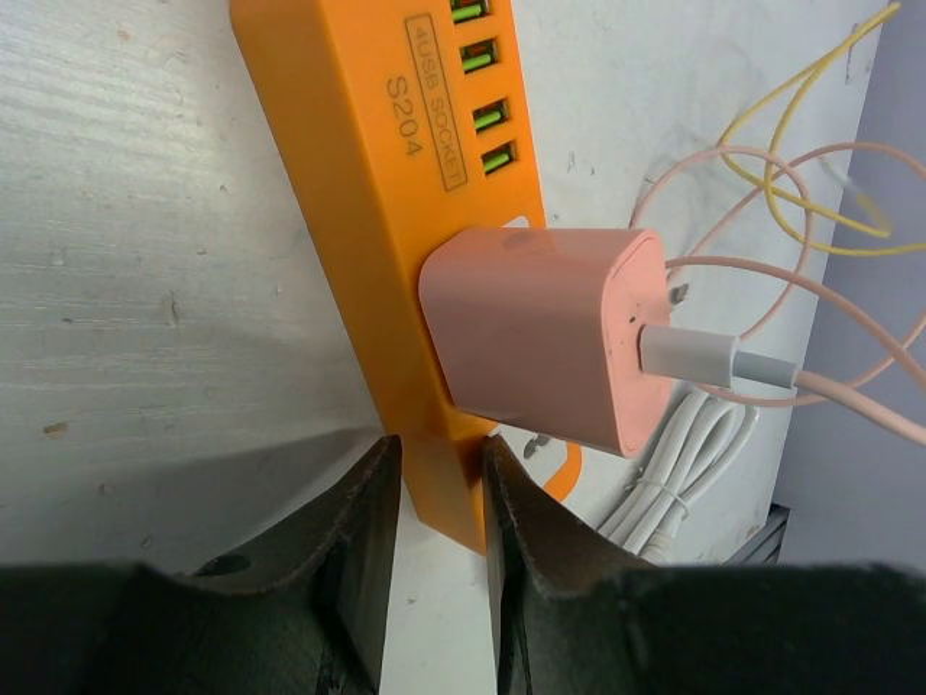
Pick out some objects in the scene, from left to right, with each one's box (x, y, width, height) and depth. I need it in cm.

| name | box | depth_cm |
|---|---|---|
| orange power strip | [232, 0, 313, 552] | 10.8 |
| pink charger plug | [420, 227, 251, 229] | 10.2 |
| white coiled cable | [599, 389, 159, 174] | 31.2 |

